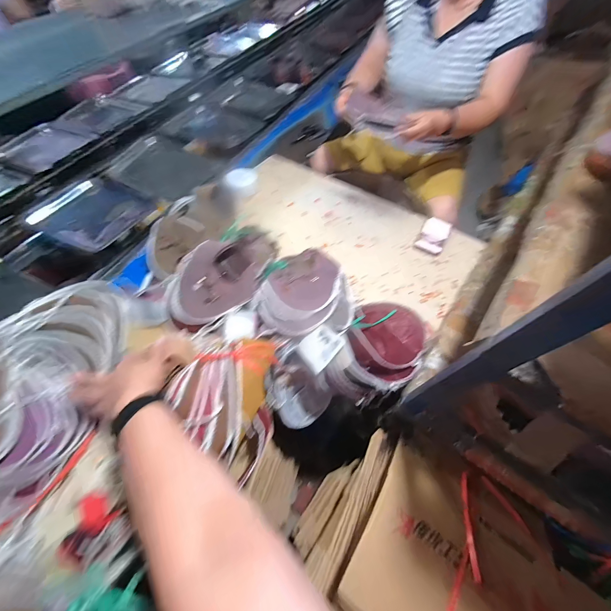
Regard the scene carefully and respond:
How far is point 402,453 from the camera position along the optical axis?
483mm

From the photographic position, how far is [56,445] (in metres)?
0.462

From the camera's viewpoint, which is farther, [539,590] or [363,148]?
[363,148]

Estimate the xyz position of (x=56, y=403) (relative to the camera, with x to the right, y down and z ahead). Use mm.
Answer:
(-420, 166, 465)

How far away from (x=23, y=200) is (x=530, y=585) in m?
1.603

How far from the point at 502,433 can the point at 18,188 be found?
153.7 cm

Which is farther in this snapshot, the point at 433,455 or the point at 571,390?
the point at 433,455

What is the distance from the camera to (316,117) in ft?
4.314

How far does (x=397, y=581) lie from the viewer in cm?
36.4

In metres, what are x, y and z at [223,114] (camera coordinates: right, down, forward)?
(-0.408, -0.956, 1.381)

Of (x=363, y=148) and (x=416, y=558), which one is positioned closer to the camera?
(x=416, y=558)

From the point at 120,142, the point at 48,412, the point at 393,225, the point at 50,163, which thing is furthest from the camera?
the point at 120,142

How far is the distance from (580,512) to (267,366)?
0.545 m

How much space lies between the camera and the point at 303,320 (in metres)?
0.547

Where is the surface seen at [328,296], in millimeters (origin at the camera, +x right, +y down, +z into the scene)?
(50, -20, 593)

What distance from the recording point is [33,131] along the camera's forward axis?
3.889ft

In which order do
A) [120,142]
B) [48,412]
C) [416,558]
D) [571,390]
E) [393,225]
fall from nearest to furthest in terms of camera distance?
1. [571,390]
2. [416,558]
3. [48,412]
4. [393,225]
5. [120,142]

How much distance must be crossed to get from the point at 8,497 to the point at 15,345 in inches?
9.58

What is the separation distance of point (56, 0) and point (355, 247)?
233.5cm

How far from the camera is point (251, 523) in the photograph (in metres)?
0.237

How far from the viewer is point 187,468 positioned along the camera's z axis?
27.3 centimetres

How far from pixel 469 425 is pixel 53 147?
1745 millimetres

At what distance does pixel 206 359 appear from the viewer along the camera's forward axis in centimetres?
48.2
